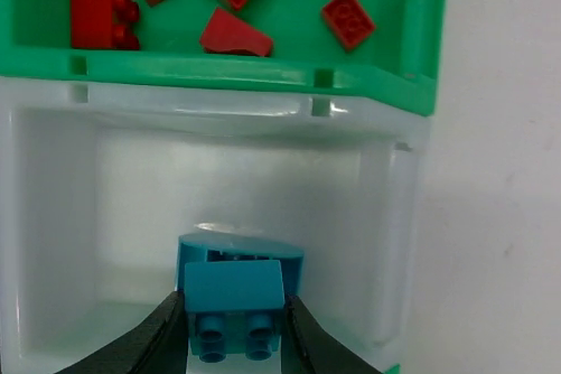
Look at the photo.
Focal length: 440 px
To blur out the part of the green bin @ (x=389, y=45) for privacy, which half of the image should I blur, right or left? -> right
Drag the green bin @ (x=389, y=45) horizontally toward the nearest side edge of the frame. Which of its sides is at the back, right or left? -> left
